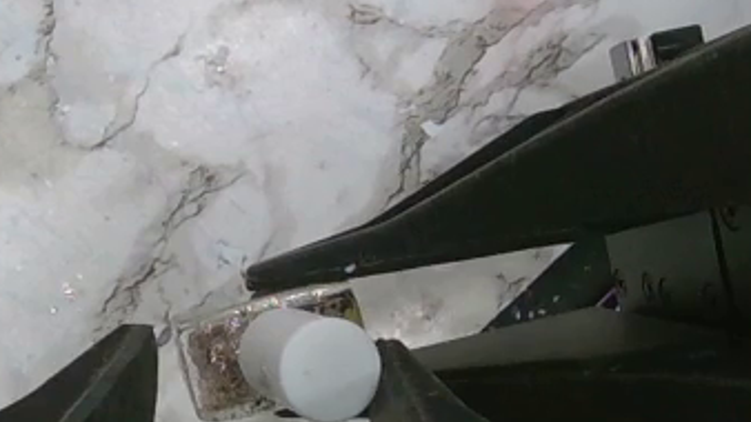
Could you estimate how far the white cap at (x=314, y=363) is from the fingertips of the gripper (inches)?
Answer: approx. 1.1 inches
